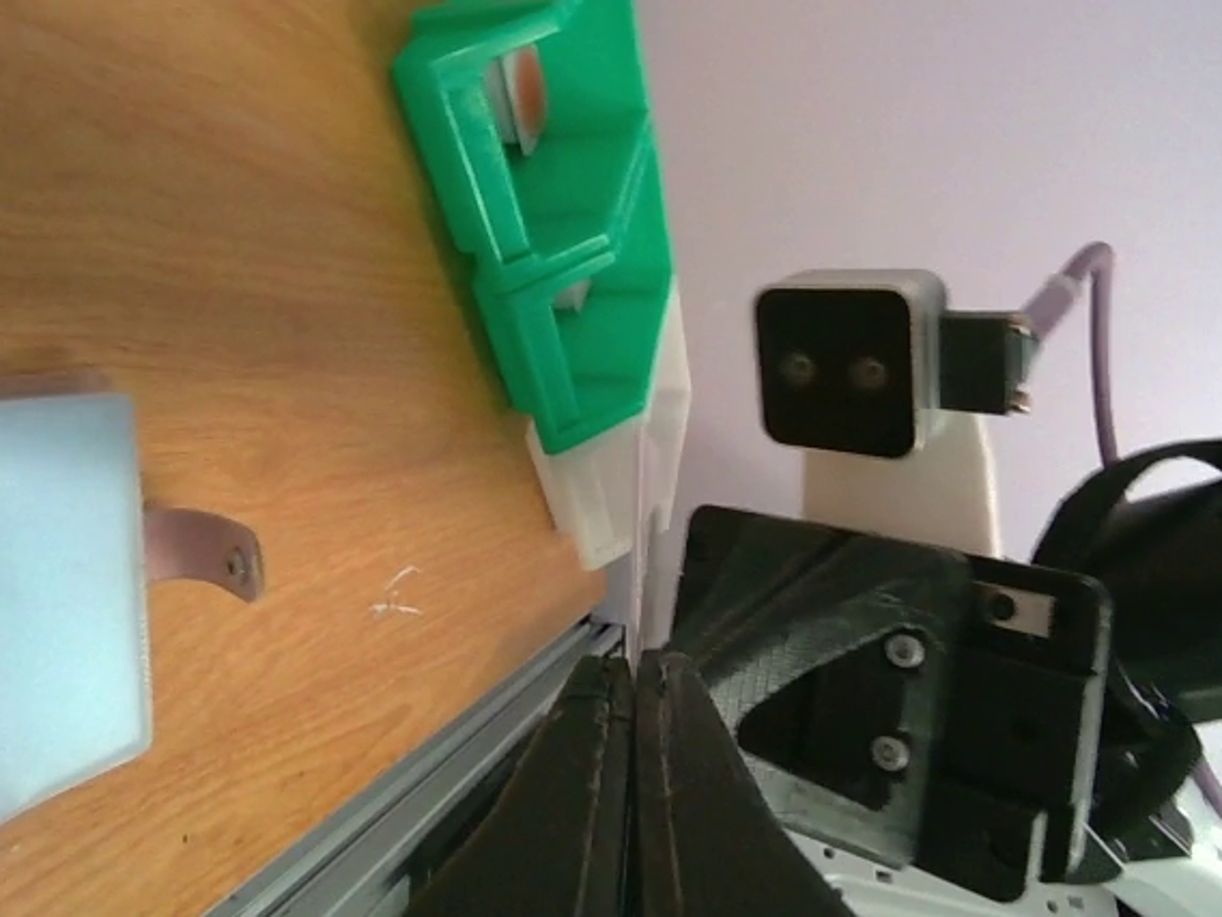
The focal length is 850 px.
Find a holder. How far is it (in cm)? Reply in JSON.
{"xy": [33, 603], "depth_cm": 18.9}
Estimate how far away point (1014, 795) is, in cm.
17.3
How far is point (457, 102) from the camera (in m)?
0.35
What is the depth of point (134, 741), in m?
0.21
